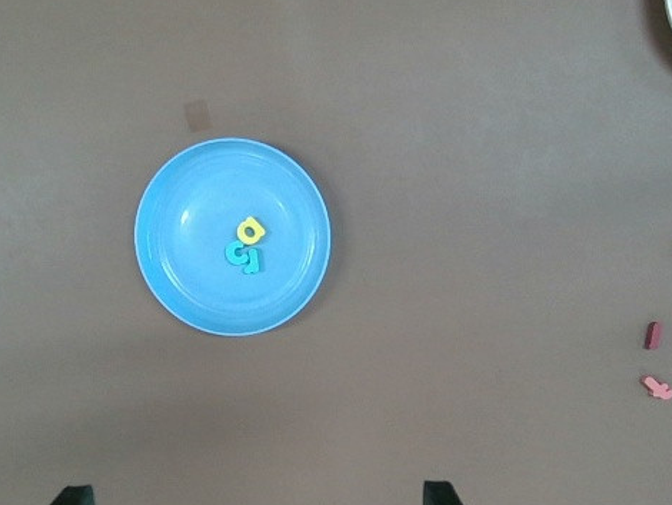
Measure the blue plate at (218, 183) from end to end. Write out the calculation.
Physical size ≈ 19.7 cm
Edges: (232, 139), (232, 335)
Size in the image = 335 - 139 = 196 px
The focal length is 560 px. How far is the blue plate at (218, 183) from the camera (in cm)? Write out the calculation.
Distance = focal length × physical size / size in the image = 560 × 19.7 / 196 = 56.3 cm
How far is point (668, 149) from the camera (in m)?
0.545
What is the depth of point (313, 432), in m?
0.602
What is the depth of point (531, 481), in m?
0.597
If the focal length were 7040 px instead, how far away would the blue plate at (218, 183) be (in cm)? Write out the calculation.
Distance = focal length × physical size / size in the image = 7040 × 19.7 / 196 = 707.6 cm
